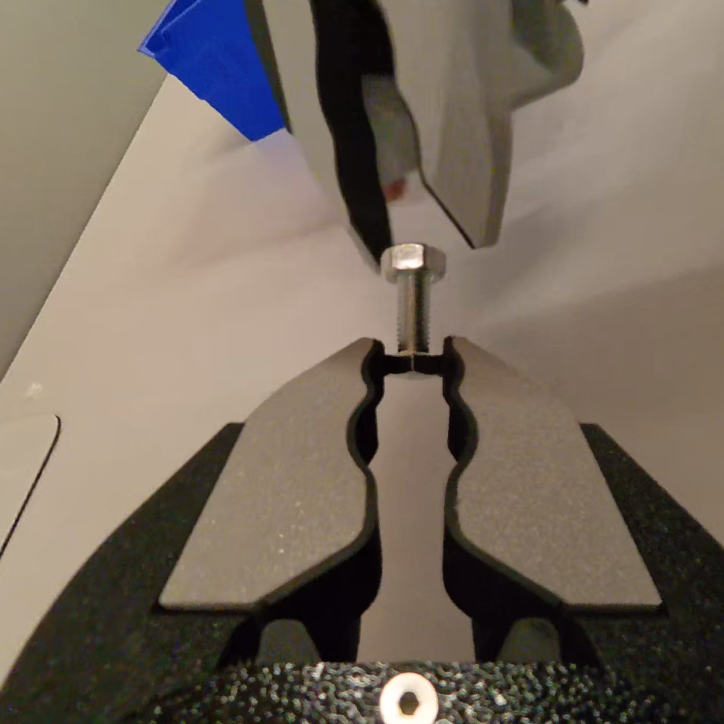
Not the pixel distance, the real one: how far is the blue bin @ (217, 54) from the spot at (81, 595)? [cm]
41.6
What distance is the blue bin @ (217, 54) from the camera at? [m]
0.384
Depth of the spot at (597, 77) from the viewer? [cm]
23.1
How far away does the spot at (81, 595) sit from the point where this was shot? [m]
0.067
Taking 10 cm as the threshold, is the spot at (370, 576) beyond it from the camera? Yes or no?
No
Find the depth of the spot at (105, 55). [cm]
76.5
